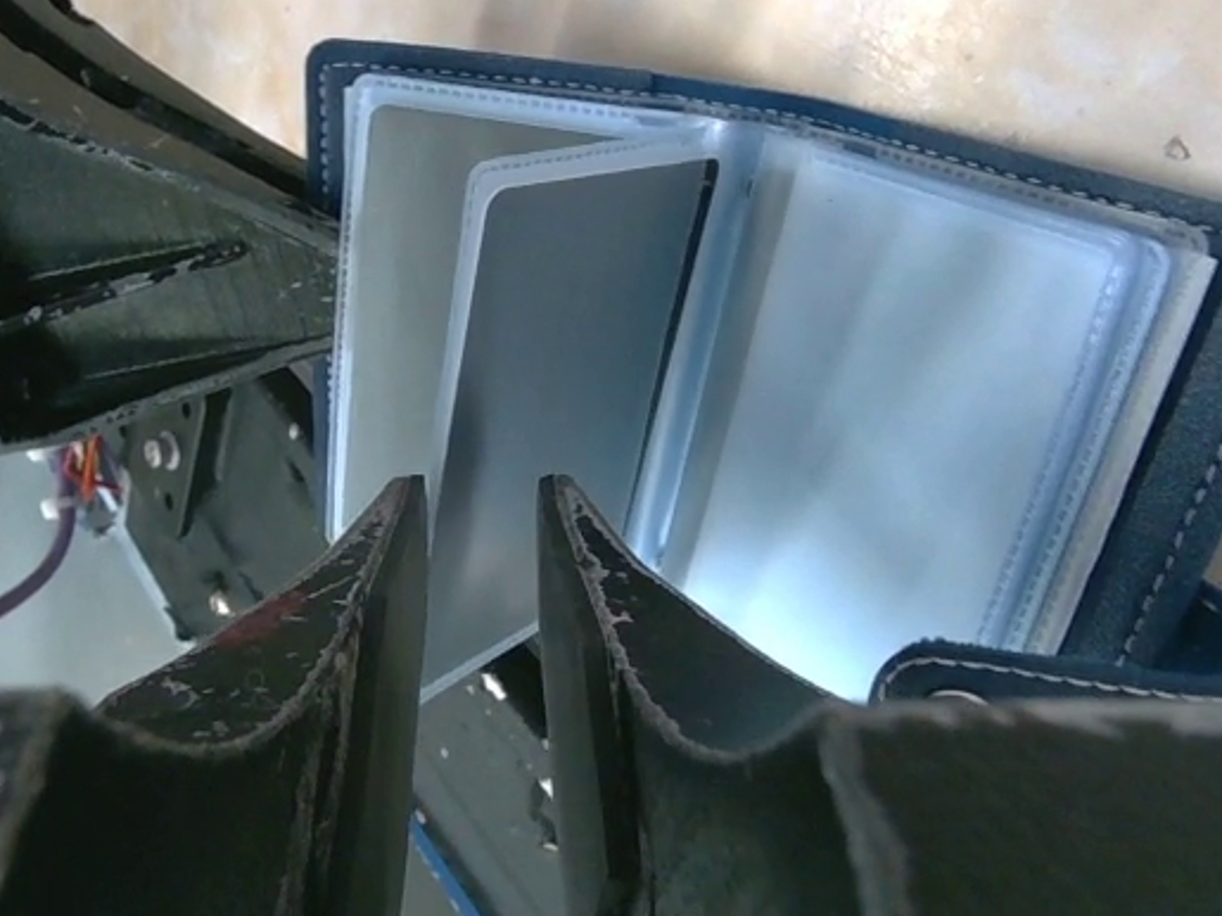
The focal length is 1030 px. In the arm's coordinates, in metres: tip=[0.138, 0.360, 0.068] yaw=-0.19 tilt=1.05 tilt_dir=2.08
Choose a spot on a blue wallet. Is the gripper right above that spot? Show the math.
Blue wallet: pixel (890, 352)
Going straight down, the gripper lands at: (708, 442)
Offset right in the image ~ 0.035 m
Offset up in the image ~ 0.020 m
Image right, in the arm's axes = (cos(yaw), sin(yaw)) = (cos(-0.19), sin(-0.19)) = (0.982, -0.189)
Image up, in the arm's axes = (-sin(yaw), cos(yaw)) = (0.189, 0.982)
Move = offset right * image right + offset up * image up = 0.035 * (0.982, -0.189) + 0.020 * (0.189, 0.982) = (0.038, 0.013) m
New position = tip + move = (0.138, 0.360) + (0.038, 0.013) = (0.176, 0.373) m
Distance to move = sqrt(0.038**2 + 0.013**2) = 0.040 m
Lined up (within 0.02 m)? 0.040 >= 0.02, so no
